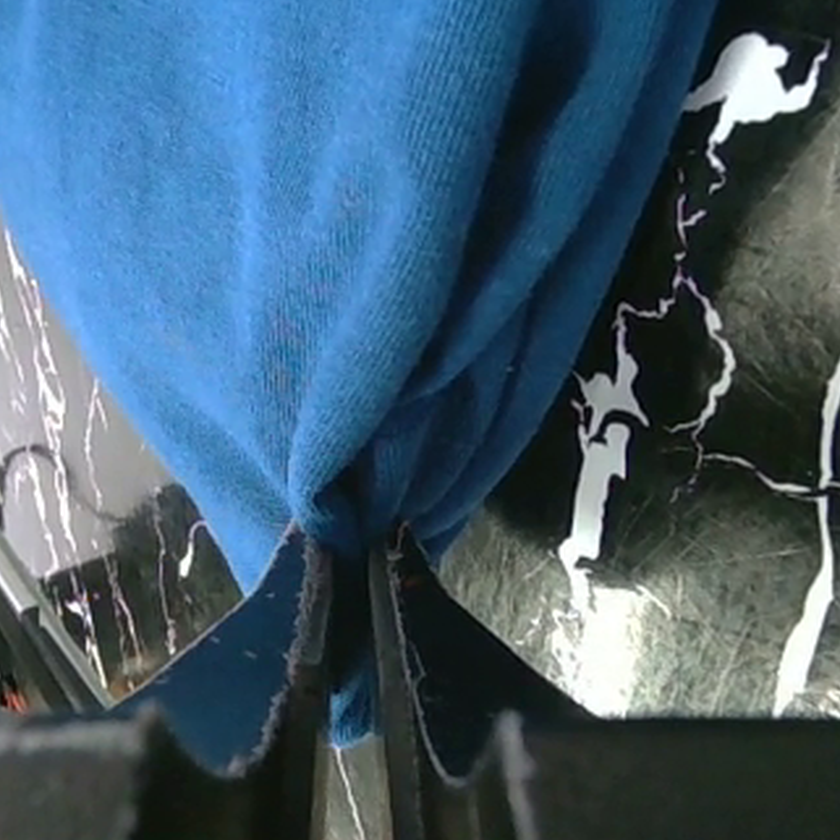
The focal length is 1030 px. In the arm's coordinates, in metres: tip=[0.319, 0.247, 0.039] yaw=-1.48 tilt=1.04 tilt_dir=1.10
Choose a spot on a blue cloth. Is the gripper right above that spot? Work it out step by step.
Blue cloth: at (328, 45)
Spot straight below the gripper: (505, 482)
Gap right in the picture ≈ 0.007 m, after correcting for the viewing angle (in raw pixels, the point is left of the landing spot)
Gap up in the picture ≈ 0.069 m
Picture right, in the arm's axes = (cos(yaw), sin(yaw)) = (cos(-1.48), sin(-1.48)) = (0.091, -0.996)
Picture up, in the arm's axes = (-sin(yaw), cos(yaw)) = (0.996, 0.091)
Move = gap right × picture right + gap up × picture up = 0.007 × (0.091, -0.996) + 0.069 × (0.996, 0.091) = (0.069, -0.001) m
Goal = tip + move = (0.319, 0.247) + (0.069, -0.001) = (0.388, 0.246) m
Distance to move = √(0.069² + (-0.001)²) = 0.069 m
Lined up (within 0.02 m)? 0.069 ≥ 0.02, so no
